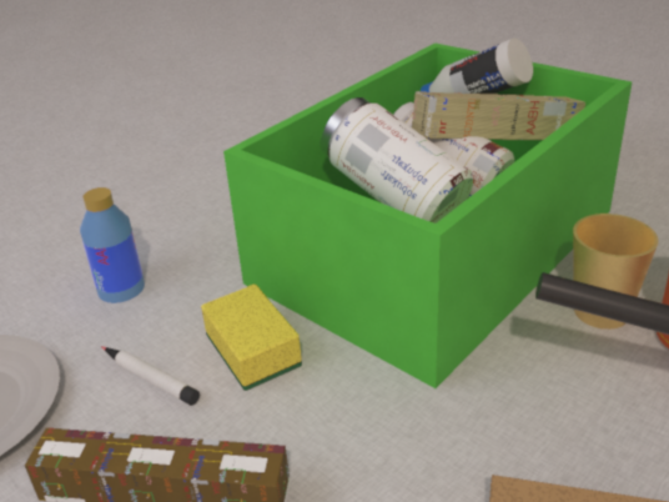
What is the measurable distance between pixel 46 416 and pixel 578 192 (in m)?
0.59

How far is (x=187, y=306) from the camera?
79.3cm

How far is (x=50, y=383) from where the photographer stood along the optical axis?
68.4cm

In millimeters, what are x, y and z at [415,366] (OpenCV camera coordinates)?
(74, 107, 682)

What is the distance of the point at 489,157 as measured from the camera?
758 millimetres

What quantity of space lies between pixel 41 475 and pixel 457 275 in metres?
0.38

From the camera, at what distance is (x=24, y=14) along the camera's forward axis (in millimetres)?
1825

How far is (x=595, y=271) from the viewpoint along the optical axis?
69.2 centimetres

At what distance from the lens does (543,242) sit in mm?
764

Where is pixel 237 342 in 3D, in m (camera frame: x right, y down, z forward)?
(-0.091, 0.086, 0.680)

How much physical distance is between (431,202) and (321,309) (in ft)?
0.51

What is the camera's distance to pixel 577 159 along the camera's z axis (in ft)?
2.49

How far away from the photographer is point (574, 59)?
1329 millimetres

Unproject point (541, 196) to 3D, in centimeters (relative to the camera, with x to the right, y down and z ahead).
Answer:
(20.2, -5.4, 71.6)

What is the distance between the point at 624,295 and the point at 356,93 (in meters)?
0.40

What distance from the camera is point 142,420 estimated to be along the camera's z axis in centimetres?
66.1
